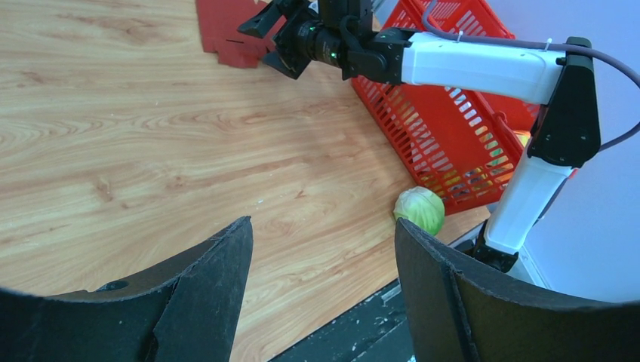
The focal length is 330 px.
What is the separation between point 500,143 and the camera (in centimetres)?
54.7

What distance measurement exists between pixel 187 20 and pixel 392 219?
54.2 cm

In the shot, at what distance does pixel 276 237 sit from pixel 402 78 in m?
0.297

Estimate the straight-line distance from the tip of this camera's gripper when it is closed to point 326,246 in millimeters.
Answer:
408

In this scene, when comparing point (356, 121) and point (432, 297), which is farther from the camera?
point (356, 121)

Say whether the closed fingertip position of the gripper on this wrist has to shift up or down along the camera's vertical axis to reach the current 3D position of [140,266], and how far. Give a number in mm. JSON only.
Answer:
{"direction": "down", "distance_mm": 84}

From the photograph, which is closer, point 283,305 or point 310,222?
point 283,305

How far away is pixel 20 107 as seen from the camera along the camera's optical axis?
0.404 m

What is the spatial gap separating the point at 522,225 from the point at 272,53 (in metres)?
0.517

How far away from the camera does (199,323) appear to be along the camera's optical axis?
0.282ft

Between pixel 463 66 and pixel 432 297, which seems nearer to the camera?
pixel 432 297

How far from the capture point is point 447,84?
0.419 m

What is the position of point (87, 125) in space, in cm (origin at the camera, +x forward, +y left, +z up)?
(43.6, 32.1, 7.9)

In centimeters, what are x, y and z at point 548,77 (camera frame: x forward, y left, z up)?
(36.5, -25.2, 12.1)

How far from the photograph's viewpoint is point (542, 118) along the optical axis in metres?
0.395

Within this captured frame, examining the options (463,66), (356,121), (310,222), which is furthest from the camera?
(356,121)

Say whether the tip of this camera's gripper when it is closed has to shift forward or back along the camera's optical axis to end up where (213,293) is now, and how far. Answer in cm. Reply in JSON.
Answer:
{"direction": "back", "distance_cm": 5.3}

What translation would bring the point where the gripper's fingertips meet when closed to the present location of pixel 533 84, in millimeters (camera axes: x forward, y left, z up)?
(226, -242, 134)

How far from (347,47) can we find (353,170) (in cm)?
25.7

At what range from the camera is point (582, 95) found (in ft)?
1.146

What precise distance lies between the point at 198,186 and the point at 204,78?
0.206 m

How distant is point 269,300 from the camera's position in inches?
18.23

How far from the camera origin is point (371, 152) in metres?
0.702

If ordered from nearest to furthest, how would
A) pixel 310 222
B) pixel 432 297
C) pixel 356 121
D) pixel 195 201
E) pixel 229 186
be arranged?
pixel 432 297 < pixel 195 201 < pixel 229 186 < pixel 310 222 < pixel 356 121

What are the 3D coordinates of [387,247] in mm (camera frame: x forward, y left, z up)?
(614, -116, -120)

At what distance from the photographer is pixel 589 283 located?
76.0 centimetres

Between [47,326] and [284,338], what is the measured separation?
454 mm
